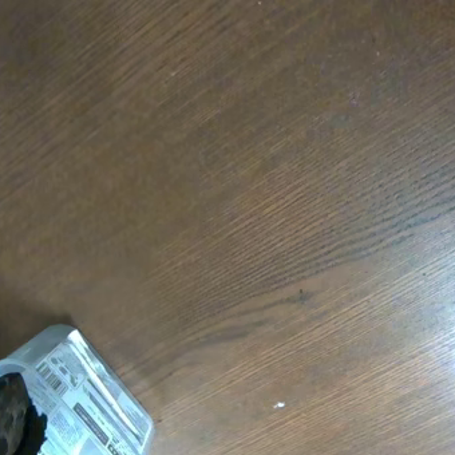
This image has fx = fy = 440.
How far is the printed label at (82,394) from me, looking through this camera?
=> 27.0 cm
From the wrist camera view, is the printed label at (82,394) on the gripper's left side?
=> yes
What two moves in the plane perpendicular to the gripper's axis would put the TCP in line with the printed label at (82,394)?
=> 9.8 cm to the left, 12.9 cm down
